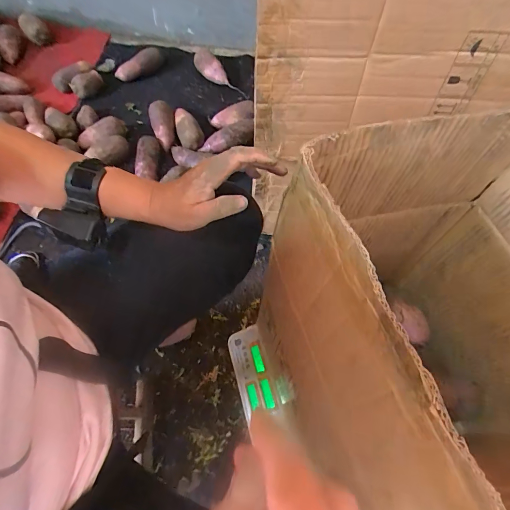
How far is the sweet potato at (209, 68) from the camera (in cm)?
118.6
